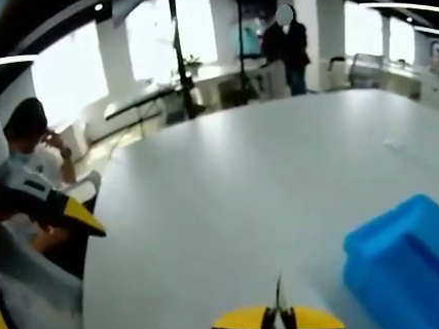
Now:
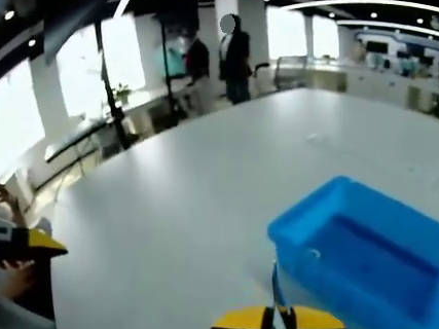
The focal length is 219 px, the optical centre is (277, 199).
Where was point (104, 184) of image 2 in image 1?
[163, 150]
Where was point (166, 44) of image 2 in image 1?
[242, 23]
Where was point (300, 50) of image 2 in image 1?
[376, 50]
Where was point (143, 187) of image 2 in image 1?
[206, 161]
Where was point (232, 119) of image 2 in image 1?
[304, 109]
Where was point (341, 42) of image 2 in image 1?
[417, 49]
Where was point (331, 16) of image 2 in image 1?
[409, 21]
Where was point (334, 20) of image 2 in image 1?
[412, 24]
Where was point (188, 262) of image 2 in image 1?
[244, 253]
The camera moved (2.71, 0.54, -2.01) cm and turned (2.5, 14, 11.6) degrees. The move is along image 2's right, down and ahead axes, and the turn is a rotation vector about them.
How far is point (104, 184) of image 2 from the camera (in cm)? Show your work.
In image 1: (163, 150)
Lens distortion: too large to triangulate
Depth by eye ≈ 39.7 cm
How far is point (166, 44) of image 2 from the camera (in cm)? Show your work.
In image 1: (242, 23)
Lens distortion: too large to triangulate
Depth by eye ≈ 135.8 cm
